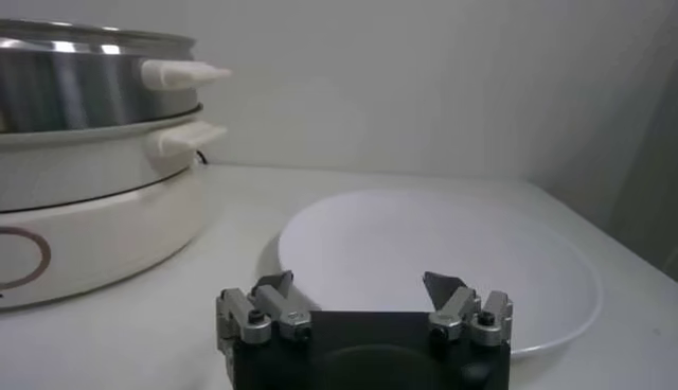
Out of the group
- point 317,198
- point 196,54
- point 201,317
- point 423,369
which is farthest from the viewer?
point 196,54

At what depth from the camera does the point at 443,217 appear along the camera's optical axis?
48.0 cm

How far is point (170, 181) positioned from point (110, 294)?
0.117 m

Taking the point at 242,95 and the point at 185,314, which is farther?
the point at 242,95

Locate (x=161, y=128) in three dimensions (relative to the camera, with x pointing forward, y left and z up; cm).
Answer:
(31.9, 16.8, 6.3)

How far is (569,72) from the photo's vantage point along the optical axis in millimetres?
609

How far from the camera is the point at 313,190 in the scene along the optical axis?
0.597 metres

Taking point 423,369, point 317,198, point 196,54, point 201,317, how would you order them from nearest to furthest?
1. point 423,369
2. point 201,317
3. point 317,198
4. point 196,54

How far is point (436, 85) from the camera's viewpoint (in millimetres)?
631

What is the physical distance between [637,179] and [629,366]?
0.568 m

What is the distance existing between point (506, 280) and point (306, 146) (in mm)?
451

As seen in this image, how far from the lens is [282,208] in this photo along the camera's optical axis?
51.8 centimetres

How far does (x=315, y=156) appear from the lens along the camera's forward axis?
0.696 m

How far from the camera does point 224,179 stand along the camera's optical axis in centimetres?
62.7

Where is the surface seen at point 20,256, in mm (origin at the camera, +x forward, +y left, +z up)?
(268, 251, -47)

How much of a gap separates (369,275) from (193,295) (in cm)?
17.0

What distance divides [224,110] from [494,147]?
527 millimetres

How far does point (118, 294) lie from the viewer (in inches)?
12.55

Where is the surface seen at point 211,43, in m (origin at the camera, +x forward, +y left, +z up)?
(0.621, 0.237, 0.274)

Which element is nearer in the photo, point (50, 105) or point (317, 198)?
point (50, 105)

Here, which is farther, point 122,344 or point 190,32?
point 190,32

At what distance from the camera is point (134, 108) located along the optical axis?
29.0 cm

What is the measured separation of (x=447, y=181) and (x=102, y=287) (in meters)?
0.559
